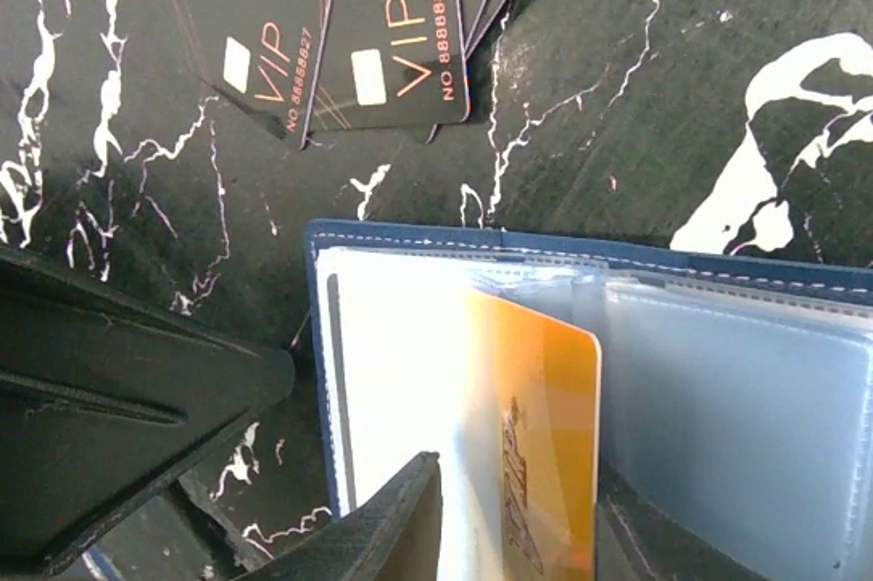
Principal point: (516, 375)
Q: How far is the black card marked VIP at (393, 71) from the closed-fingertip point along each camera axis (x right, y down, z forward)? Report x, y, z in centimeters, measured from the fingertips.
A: (-2.4, -8.4, -0.1)
